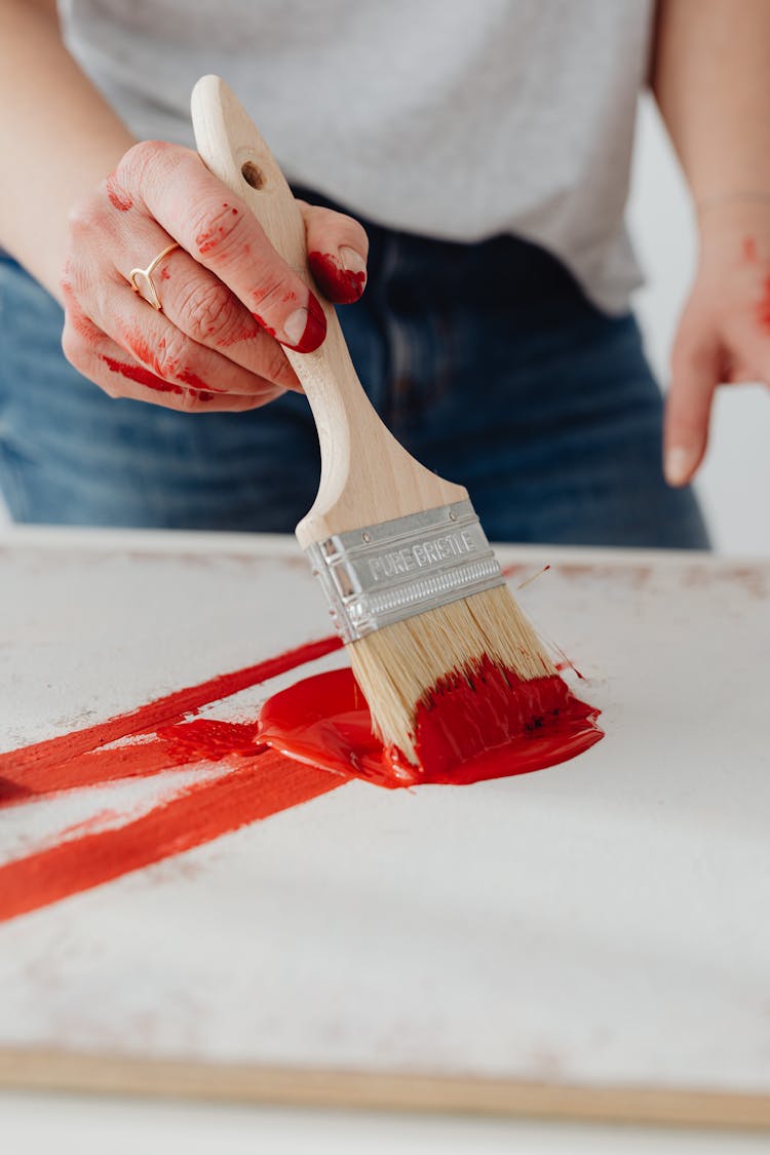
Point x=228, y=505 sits 27.2 in from the camera.
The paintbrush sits 19.2 in from the camera.
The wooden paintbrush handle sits 19.3 in from the camera.
